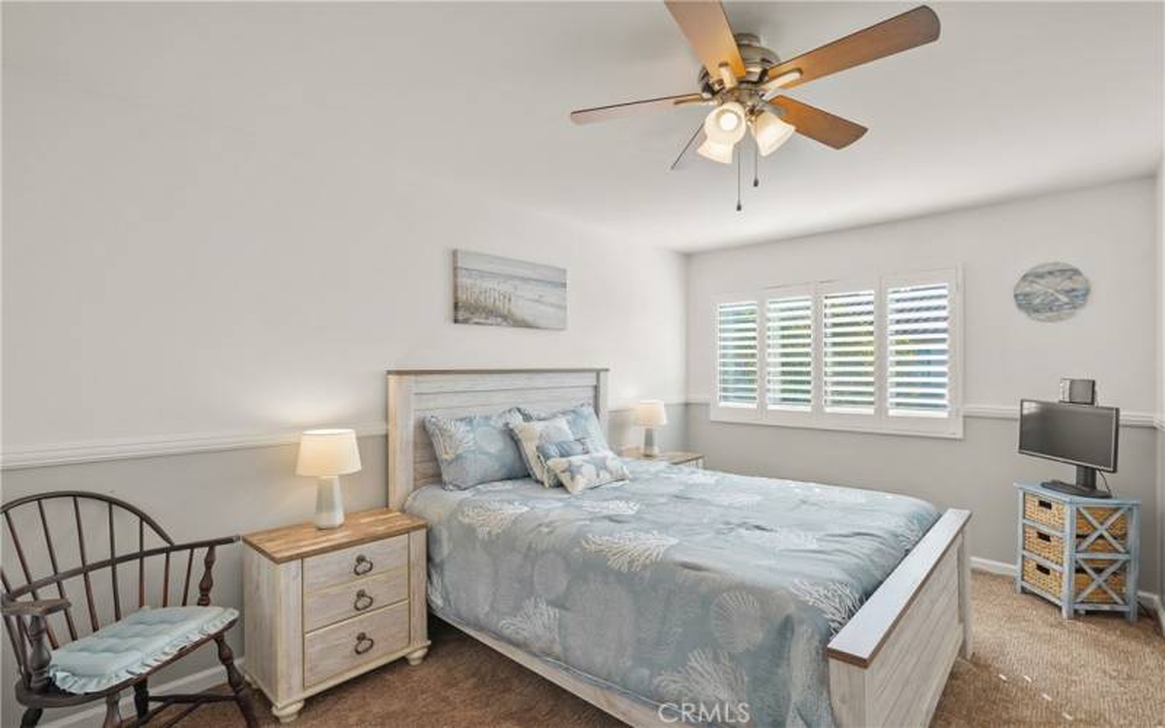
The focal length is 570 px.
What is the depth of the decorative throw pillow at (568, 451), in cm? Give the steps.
Edges: (538, 453), (590, 444)
Real span ≈ 30.0 cm
Apparent span = sqrt((590 - 538)^2 + (453 - 444)^2) = 53 px
Depth = focal length * real span / apparent span = 570 * 30.0 / 53 = 322.6 cm
